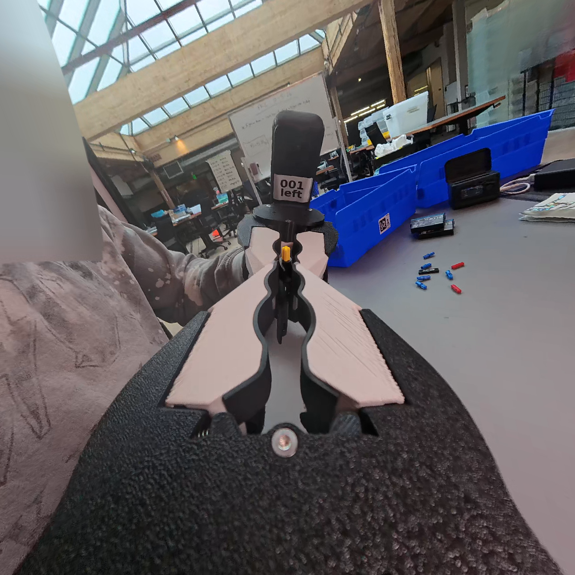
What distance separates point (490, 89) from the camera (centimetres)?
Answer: ~432.4 centimetres.
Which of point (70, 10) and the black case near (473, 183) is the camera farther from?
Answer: Point (70, 10).
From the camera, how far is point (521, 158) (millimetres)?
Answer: ~530 millimetres.
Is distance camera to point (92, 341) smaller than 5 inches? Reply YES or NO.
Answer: NO.
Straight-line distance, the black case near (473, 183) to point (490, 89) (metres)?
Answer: ~6.090 metres.
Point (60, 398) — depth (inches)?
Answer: ~6.7 inches.
